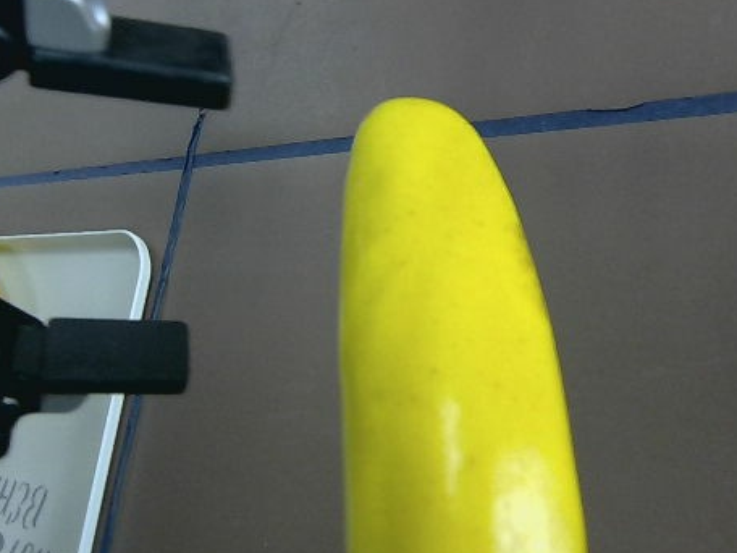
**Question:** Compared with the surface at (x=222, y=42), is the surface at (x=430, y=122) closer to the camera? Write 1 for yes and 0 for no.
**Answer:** 1

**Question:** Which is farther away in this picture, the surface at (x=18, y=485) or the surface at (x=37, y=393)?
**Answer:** the surface at (x=18, y=485)

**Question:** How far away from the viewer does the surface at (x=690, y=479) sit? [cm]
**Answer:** roughly 30.5 cm

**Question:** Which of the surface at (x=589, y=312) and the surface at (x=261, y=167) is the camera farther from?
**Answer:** the surface at (x=261, y=167)

